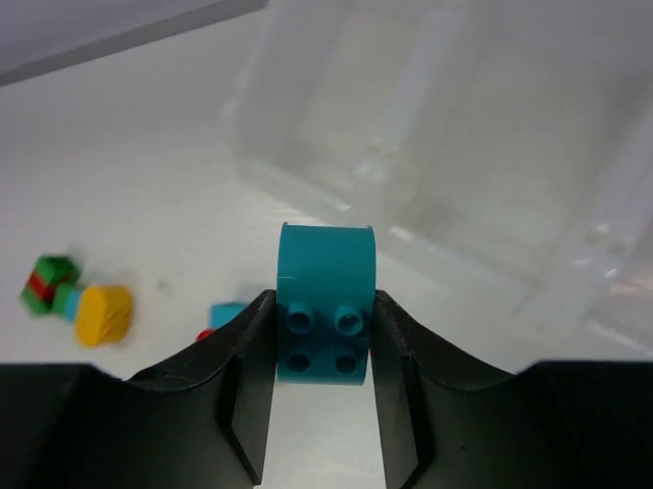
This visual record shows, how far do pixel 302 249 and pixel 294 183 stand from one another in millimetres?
169

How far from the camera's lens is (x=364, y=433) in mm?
304

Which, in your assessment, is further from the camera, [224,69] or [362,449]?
[224,69]

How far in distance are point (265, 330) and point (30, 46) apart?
59.1cm

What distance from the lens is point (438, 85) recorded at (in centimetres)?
22.8

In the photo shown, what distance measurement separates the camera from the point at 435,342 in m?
0.092

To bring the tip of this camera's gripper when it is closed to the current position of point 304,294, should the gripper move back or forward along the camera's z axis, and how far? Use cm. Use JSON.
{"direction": "back", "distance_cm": 2.0}

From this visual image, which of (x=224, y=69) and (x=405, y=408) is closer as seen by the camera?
(x=405, y=408)

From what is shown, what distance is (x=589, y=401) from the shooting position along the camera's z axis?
1.24 inches

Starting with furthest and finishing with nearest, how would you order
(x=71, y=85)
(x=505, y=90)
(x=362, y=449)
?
(x=71, y=85) → (x=362, y=449) → (x=505, y=90)

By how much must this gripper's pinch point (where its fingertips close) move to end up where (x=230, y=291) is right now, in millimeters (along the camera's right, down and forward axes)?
(-84, 23, 213)

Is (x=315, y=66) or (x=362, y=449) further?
(x=315, y=66)

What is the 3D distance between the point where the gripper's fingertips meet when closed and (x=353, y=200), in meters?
0.137

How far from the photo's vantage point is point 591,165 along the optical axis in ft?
0.830

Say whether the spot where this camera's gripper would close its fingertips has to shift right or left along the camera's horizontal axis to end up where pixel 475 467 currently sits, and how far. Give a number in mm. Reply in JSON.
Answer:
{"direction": "right", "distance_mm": 19}

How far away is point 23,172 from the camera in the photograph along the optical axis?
0.506 metres

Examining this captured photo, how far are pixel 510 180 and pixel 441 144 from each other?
2.16 inches

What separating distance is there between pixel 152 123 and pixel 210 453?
1.371ft

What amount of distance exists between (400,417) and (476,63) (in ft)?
0.892

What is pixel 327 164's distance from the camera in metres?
0.330

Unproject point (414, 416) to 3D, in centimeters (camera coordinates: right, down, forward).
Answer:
(1.6, 3.0, 6.9)

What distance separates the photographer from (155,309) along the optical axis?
0.398 metres

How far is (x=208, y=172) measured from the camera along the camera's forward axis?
0.381 meters

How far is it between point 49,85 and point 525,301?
0.580 m

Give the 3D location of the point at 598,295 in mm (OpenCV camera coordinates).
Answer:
(132, 25, 190)

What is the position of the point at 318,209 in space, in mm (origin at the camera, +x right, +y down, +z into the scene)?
(-3, -24, 292)

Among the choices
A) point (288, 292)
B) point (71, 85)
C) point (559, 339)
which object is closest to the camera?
point (288, 292)
